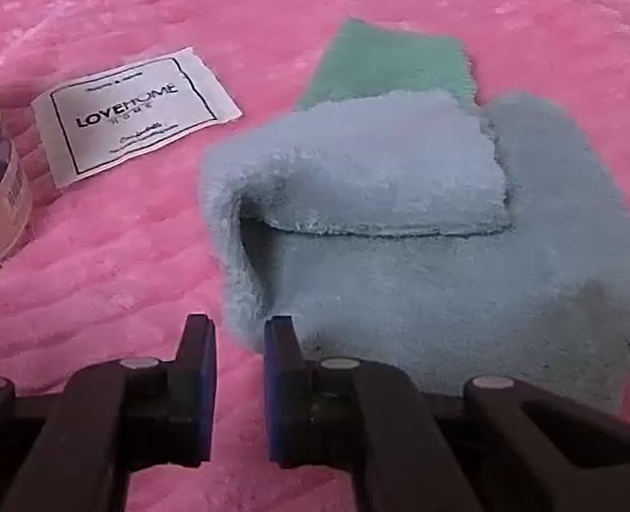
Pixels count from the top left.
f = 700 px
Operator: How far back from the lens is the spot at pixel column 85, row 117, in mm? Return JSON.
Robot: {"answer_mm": 303}
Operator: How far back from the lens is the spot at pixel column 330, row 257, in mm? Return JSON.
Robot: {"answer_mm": 213}
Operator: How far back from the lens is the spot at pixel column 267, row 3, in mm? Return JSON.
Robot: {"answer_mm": 362}
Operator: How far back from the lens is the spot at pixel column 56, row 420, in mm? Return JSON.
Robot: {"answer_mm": 78}
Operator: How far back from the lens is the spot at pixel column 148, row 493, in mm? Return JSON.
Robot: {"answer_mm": 192}
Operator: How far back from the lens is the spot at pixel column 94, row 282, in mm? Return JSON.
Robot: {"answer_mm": 244}
